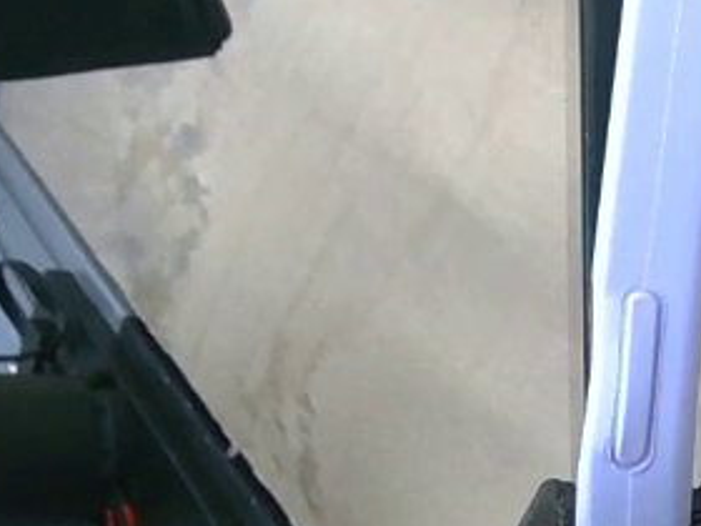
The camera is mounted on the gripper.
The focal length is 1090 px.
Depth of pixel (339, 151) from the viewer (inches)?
The depth is 13.9 inches.
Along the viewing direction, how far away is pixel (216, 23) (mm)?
Around 182 millimetres.
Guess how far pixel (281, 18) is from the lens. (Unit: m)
Roughly 0.389 metres from the viewpoint.
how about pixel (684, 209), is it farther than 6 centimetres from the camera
yes
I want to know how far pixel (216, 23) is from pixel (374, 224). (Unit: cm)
I'd say 15.5 centimetres.
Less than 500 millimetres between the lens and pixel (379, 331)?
yes
